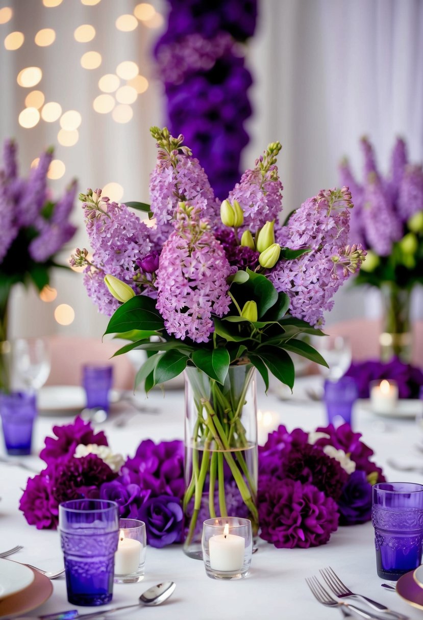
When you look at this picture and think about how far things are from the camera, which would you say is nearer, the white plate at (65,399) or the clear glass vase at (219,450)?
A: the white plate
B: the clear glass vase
B
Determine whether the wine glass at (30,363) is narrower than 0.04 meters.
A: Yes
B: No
B
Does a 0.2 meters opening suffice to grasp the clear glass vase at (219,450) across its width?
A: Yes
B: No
A
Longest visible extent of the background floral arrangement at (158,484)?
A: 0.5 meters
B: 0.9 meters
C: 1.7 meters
A
